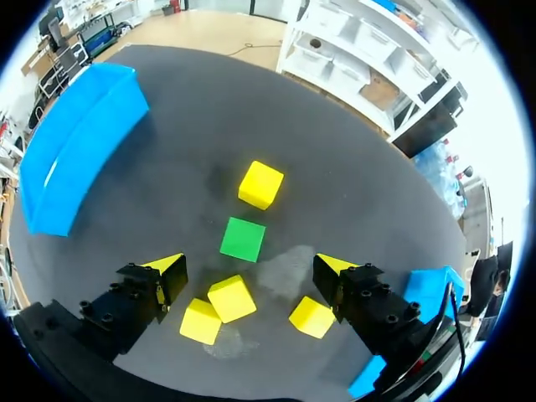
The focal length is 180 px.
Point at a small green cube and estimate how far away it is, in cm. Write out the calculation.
Position in the image: (243, 238)
Edge pixels: (224, 234), (261, 245)
Apparent size = √((261 − 224)² + (245 − 234)²) = 39 px
Real size ≈ 2.9 cm
Depth = focal length × real size / apparent size = 180 × 2.9 / 39 = 13.4 cm
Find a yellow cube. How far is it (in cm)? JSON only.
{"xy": [229, 296], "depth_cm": 11.8}
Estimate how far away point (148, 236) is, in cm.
15.0
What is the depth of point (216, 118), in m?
0.196
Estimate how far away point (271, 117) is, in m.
0.205
